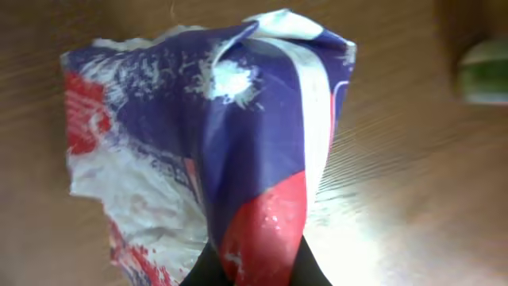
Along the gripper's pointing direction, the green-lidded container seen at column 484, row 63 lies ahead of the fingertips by 20 cm.
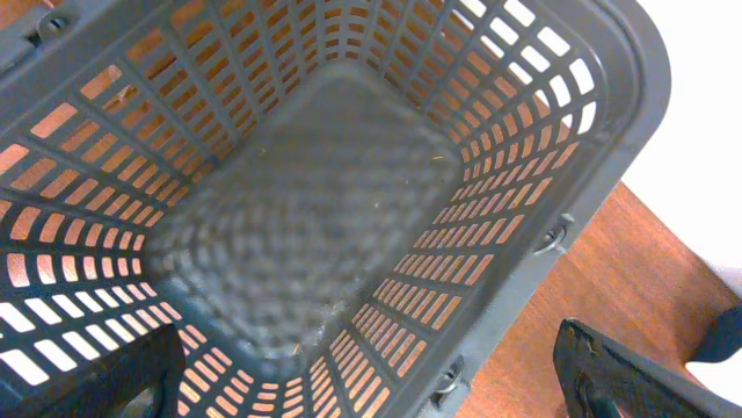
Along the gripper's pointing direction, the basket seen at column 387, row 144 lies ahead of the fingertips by 40 cm.
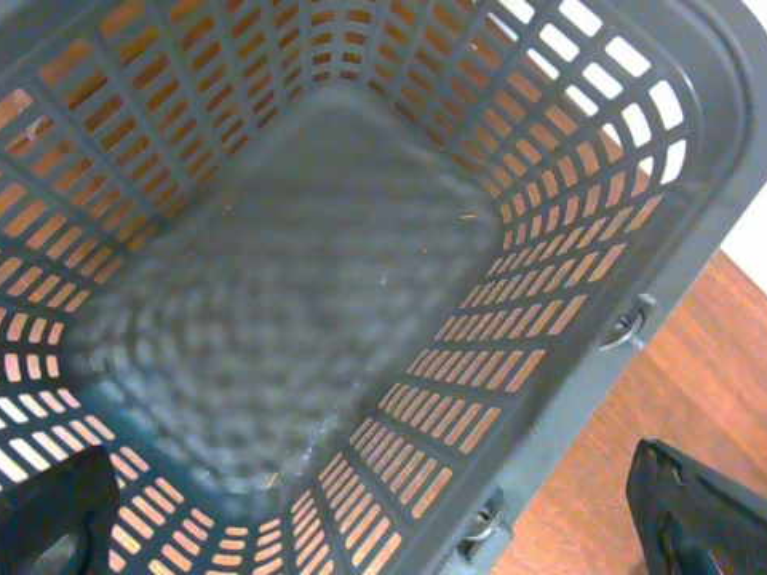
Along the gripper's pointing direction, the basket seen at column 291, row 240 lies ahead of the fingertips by 36 cm.
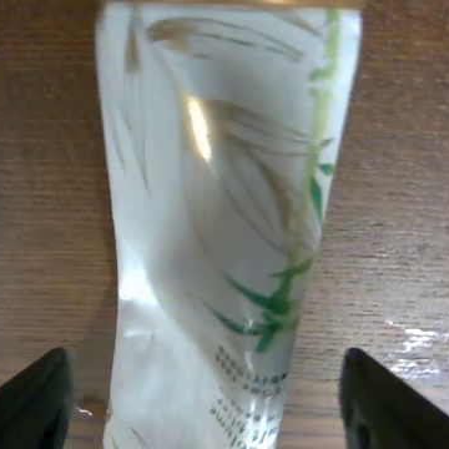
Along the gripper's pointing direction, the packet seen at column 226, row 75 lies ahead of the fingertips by 3 cm.
